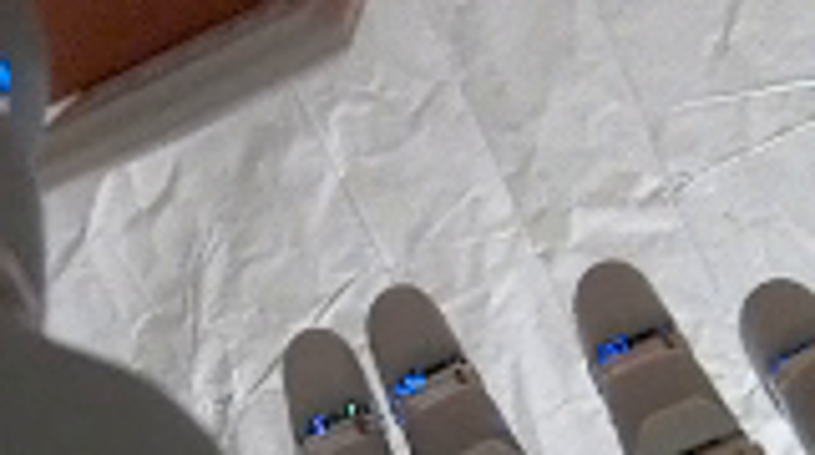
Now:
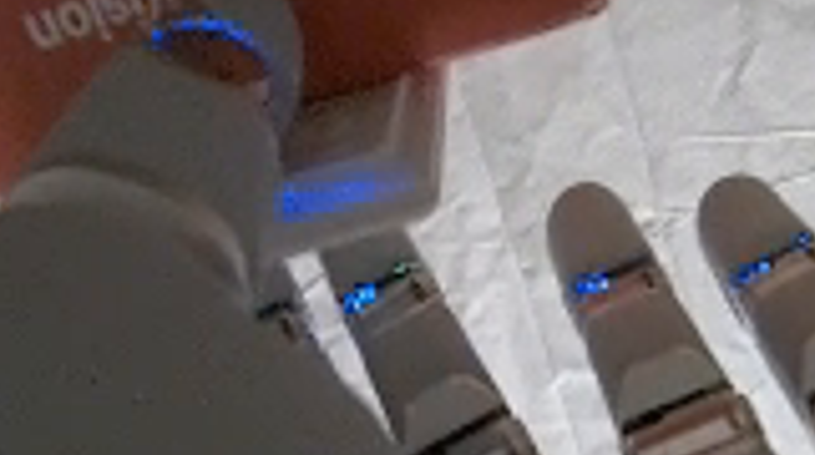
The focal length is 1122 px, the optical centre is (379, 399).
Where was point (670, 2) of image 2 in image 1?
out of view
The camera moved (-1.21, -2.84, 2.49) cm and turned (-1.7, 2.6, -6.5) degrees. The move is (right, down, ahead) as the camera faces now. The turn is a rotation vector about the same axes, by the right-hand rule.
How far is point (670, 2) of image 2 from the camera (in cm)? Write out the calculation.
In image 1: out of view, so can't triangulate
Estimated depth ≈ 81.8 cm
